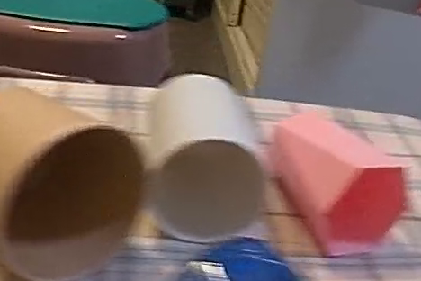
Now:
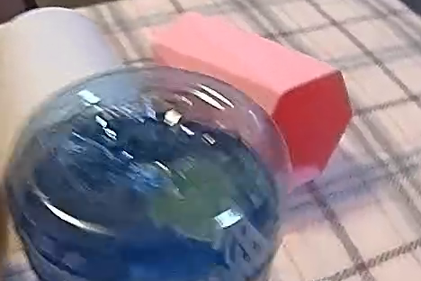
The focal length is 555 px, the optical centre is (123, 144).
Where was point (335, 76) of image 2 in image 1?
[402, 170]
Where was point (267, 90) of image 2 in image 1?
[347, 166]
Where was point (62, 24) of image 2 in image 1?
[214, 91]
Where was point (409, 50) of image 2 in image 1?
out of view
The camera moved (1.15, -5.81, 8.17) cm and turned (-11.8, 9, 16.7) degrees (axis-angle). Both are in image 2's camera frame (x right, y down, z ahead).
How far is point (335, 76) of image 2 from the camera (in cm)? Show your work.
In image 1: (402, 170)
Lens distortion: too large to triangulate
Depth by eye ~ 23.1 cm
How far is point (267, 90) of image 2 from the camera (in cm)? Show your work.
In image 1: (347, 166)
Lens distortion: too large to triangulate
Depth by eye ~ 22.5 cm
